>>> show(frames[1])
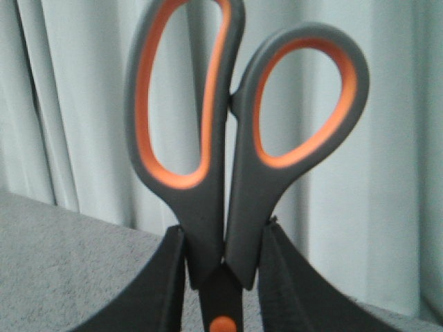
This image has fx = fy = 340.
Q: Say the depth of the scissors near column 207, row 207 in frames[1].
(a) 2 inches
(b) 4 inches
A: b
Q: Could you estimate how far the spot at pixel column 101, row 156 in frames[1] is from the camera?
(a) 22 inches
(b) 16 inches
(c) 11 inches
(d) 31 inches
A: a
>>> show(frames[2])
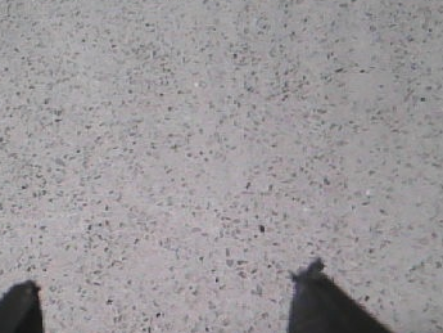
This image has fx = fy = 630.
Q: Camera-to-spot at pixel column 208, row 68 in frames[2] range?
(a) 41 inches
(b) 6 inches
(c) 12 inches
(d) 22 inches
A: c
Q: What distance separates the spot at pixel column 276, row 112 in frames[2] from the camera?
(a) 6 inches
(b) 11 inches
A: b
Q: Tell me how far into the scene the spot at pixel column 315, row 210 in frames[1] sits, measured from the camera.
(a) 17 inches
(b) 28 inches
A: a
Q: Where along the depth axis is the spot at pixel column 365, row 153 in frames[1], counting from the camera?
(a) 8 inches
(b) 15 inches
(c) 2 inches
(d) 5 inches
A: b
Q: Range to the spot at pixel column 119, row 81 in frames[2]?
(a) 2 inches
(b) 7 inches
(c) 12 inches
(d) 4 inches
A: c
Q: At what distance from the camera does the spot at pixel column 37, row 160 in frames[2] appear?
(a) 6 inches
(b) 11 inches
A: b
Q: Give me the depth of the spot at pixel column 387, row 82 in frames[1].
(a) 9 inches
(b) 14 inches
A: b
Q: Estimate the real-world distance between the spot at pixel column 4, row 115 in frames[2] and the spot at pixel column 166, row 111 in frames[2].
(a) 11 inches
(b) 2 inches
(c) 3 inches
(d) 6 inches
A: c
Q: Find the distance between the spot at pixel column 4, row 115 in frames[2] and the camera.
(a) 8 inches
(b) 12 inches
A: b
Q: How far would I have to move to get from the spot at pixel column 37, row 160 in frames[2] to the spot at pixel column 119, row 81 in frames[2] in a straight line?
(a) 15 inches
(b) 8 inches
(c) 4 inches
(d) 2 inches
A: d
